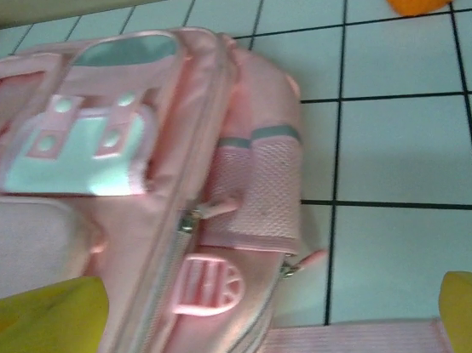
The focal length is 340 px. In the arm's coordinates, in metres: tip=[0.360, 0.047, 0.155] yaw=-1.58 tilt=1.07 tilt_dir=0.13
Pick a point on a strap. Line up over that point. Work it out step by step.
Strap: pixel (357, 344)
Going straight down, the gripper lands at: (326, 345)
Error right in the picture ≈ 0.019 m
Error up in the picture ≈ 0.000 m
Picture right, in the arm's axes = (cos(yaw), sin(yaw)) = (cos(-1.58), sin(-1.58)) = (-0.009, -1.000)
Picture up, in the arm's axes = (-sin(yaw), cos(yaw)) = (1.000, -0.009)
Move = error right * picture right + error up * picture up = 0.019 * (-0.009, -1.000) + 0.000 * (1.000, -0.009) = (0.000, -0.019) m
Goal = tip + move = (0.360, 0.047) + (0.000, -0.019) = (0.360, 0.028) m
Distance to move = sqrt(0.000^2 + (-0.019)^2) = 0.019 m
Lined up before moving (within 0.02 m)? 0.019 < 0.02, so yes
